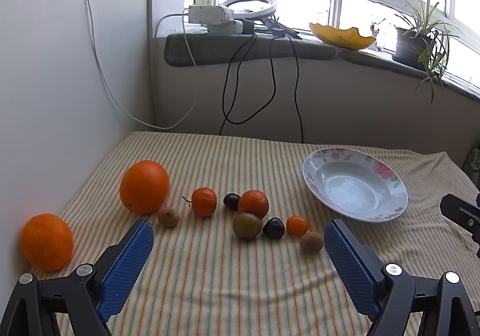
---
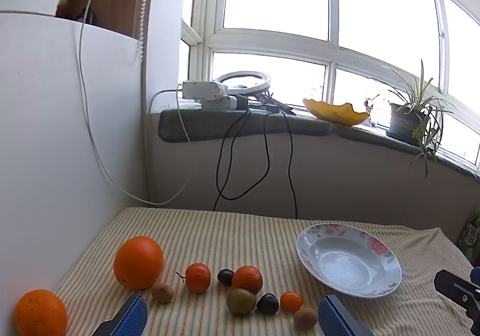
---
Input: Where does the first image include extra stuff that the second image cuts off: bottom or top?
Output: bottom
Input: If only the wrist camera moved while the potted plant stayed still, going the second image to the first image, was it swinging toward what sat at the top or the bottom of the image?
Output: the bottom
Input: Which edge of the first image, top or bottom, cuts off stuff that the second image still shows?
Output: top
